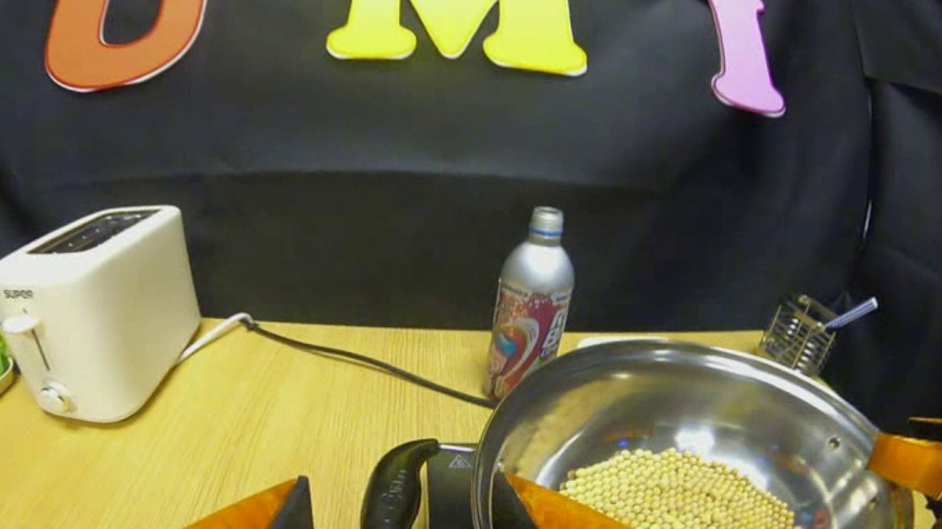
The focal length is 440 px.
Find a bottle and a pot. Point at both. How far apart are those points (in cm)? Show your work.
Bottle: at (532, 304), depth ≈ 31.9 cm
Pot: at (702, 445), depth ≈ 22.4 cm
Gap in the image plane ≈ 14.0 cm
Depth gap = 31.9 − 22.4 = 9.5 cm
Straight-line distance = √(gap in the image plane² + depth gap²) = √(14.0² + 9.5²) = 16.9 cm
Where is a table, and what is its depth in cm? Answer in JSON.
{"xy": [108, 486], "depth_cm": 23.9}
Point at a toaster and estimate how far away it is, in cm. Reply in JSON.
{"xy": [97, 310], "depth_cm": 27.5}
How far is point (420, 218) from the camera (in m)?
0.549
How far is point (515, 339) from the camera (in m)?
0.337
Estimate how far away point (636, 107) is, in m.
0.490
